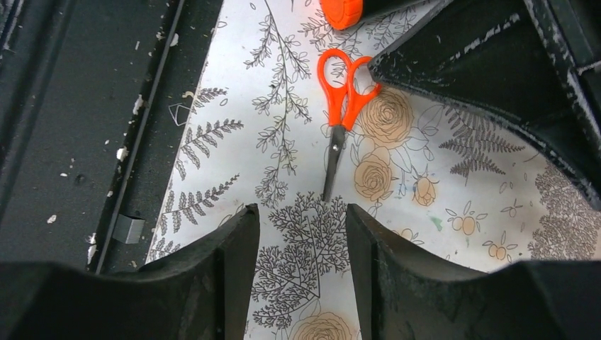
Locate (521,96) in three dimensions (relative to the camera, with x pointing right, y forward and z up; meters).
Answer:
(0.087, 0.120, 0.030)

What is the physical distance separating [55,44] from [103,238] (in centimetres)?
9.7

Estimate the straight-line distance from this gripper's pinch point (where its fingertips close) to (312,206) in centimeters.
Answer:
3.4

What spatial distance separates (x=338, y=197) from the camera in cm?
18.7

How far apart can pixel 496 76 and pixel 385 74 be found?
0.055 metres

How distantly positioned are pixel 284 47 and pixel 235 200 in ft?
0.305

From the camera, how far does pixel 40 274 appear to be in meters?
0.034

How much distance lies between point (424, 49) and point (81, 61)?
16.7 cm

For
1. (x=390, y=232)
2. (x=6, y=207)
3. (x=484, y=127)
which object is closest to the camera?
(x=390, y=232)

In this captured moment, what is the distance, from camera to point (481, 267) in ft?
0.715

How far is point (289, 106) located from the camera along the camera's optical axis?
17.9 cm

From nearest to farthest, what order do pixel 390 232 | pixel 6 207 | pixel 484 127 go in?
pixel 390 232, pixel 6 207, pixel 484 127

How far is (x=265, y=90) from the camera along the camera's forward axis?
0.576 ft

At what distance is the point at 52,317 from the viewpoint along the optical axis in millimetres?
33

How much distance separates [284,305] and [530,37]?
0.172 meters

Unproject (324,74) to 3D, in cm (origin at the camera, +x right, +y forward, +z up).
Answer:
(1.3, 18.6, 6.0)

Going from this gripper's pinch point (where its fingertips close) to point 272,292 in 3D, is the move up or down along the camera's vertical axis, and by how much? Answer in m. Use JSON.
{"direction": "down", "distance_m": 0.050}

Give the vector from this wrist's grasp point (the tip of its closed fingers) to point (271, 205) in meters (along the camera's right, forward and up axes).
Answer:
(-0.018, 0.027, 0.000)

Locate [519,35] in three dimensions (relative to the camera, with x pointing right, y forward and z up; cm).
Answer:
(8.3, 11.7, 5.3)

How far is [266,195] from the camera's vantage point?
17.5 centimetres

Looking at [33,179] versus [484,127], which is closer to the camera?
[33,179]

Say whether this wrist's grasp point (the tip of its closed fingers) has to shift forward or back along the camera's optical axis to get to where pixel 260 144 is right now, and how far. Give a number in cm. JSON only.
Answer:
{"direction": "forward", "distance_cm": 2.5}

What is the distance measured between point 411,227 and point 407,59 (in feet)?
0.349

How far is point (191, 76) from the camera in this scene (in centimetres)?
16.6

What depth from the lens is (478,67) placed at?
130 millimetres

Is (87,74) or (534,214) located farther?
(534,214)

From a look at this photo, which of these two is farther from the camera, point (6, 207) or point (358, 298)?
point (6, 207)
